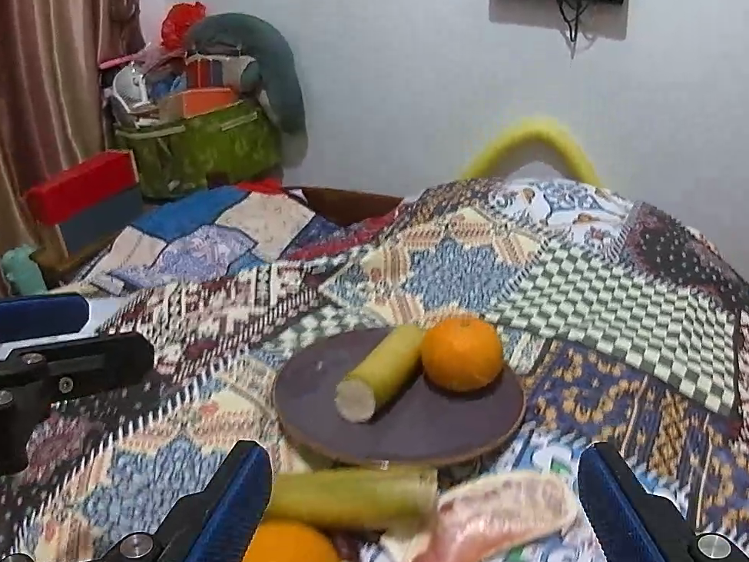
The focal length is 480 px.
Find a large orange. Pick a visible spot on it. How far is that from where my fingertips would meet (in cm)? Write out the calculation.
Where the fingertips would meet: at (426, 461), depth ≈ 12.9 cm
Large orange: at (463, 352), depth ≈ 36.0 cm
Forward = object depth - fingertip depth = 36.0 - 12.9 = 23.1 cm
Right of the fingertips ≈ 3.0 cm
Down from the fingertips ≈ -2.0 cm
Distance = sqrt(forward^2 + right^2 + down^2) = sqrt(23.1^2 + 3.0^2 + (-2.0)^2) = 23.4 cm
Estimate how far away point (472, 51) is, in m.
1.27
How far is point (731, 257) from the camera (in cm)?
128.3
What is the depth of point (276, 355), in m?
0.39
